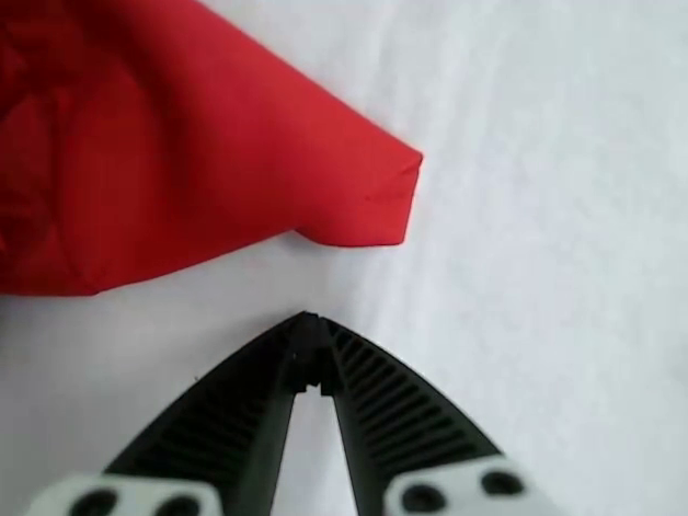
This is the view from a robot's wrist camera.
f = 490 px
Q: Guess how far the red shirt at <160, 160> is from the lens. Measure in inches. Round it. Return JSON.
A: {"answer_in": 5}
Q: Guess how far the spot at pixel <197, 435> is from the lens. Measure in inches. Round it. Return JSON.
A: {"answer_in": 3}
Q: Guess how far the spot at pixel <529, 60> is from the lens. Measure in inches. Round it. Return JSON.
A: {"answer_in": 5}
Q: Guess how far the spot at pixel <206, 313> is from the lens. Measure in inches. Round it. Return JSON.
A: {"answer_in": 6}
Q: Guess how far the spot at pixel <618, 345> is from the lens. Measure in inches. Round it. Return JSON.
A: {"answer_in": 5}
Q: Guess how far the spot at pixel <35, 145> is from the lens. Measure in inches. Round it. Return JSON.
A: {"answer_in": 5}
